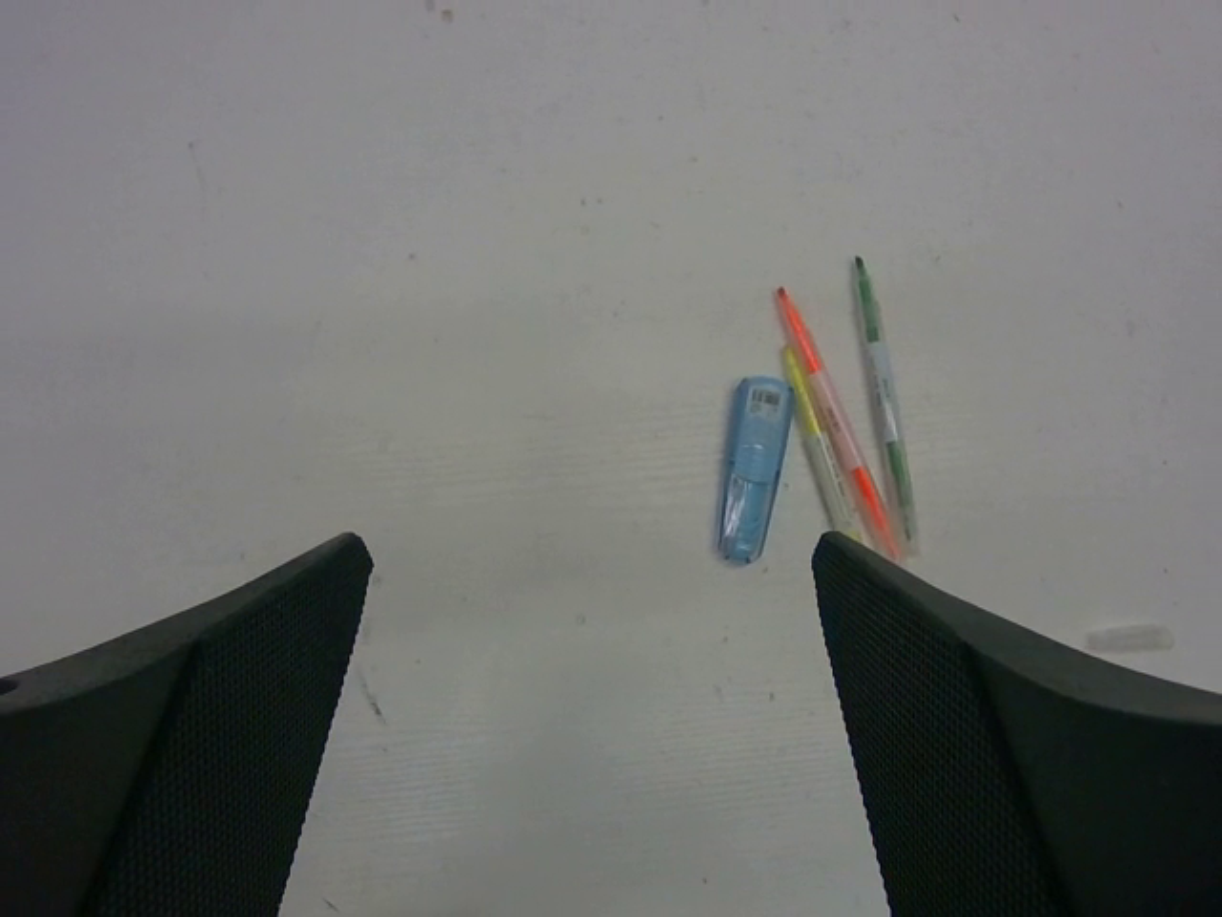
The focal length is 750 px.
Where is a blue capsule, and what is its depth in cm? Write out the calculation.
Location: (755, 469)
Opposite edges: (742, 565), (765, 377)
Size in the image = √((765 − 742)² + (565 − 377)²) = 189 px
Real size ≈ 8.5 cm
Distance from the camera = focal length × real size ÷ size in the image = 750 × 8.5 ÷ 189 = 33.7 cm
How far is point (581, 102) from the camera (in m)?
0.373
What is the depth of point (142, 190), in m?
0.358
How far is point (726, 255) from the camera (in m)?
0.362
